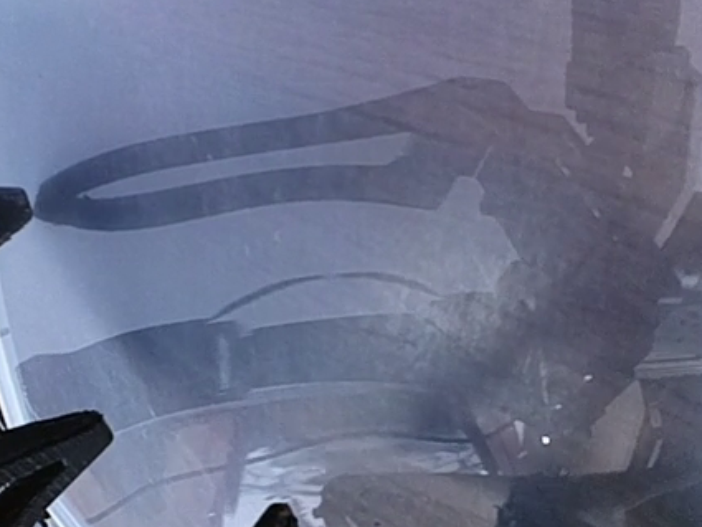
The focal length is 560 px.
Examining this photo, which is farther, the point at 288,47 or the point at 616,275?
the point at 288,47

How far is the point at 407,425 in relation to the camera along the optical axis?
3.93 inches

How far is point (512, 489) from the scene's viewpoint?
0.089 m

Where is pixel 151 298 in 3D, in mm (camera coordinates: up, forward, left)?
(-10, 146, 54)

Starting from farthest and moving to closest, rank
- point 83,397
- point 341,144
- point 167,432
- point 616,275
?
point 83,397, point 167,432, point 341,144, point 616,275

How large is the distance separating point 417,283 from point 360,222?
0.014 m

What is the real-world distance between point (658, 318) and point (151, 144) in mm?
111

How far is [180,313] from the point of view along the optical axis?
5.40 inches

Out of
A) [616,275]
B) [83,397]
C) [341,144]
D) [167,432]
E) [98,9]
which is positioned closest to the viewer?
[616,275]

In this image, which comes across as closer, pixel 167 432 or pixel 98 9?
pixel 98 9

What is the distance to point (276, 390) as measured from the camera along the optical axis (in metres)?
0.121

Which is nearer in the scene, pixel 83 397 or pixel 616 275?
pixel 616 275

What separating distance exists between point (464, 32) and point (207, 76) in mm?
56

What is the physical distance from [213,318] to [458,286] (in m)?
0.066

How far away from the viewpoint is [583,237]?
0.069 metres

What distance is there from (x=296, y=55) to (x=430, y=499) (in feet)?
0.282

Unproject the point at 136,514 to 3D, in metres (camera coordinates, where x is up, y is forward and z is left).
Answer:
(-0.114, 0.224, 0.098)

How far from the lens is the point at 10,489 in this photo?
0.129 m

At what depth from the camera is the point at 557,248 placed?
0.236 ft

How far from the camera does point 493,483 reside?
0.300 ft

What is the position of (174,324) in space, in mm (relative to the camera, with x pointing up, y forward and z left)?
(-16, 142, 46)

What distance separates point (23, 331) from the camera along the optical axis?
0.810ft
